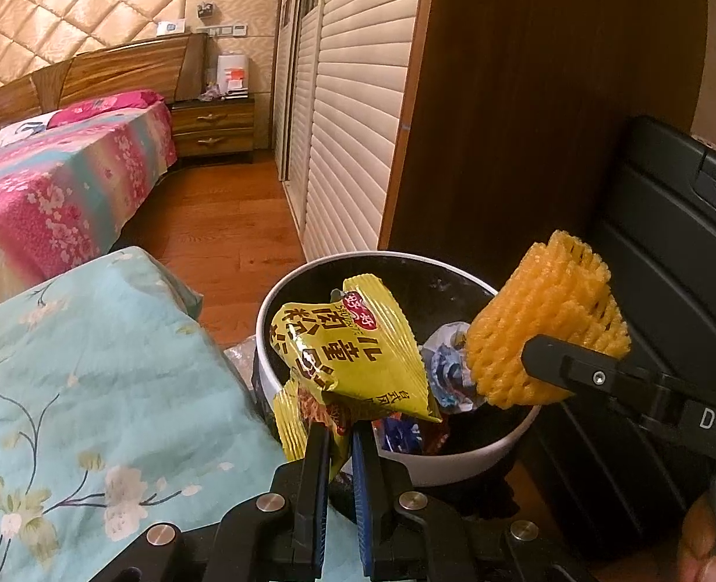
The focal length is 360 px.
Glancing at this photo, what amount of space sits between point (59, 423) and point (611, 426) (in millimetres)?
677

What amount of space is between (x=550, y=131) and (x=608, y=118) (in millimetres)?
112

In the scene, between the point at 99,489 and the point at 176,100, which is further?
the point at 176,100

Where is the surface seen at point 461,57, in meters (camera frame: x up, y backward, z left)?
(0.224, -0.285, -0.098)

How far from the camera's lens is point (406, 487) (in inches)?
3.04

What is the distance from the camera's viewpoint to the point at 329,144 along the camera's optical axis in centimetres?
75.5

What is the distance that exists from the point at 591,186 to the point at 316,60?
700mm

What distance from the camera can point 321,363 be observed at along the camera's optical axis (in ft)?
0.359

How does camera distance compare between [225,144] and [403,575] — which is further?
[225,144]

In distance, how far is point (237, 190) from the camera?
1.441 meters

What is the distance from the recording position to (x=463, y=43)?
0.904 ft

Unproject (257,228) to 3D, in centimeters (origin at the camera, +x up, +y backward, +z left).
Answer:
(22.2, -121.0, 34.2)

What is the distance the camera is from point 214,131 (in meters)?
1.490

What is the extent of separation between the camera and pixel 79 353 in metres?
0.202

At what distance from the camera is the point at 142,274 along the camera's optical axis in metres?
0.278

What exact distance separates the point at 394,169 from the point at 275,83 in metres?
1.498

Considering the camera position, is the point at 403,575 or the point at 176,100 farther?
the point at 176,100

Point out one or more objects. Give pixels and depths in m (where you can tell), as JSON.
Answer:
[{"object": "pink bed", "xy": [3, 222]}, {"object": "black case", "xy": [684, 244]}, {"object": "teal floral bedspread", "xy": [42, 408], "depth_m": 0.161}, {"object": "white trash bin", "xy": [455, 464], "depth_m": 0.159}, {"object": "dark wooden cabinet", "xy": [521, 86], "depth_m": 0.313}, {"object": "yellow snack bag", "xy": [353, 359], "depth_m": 0.114}]
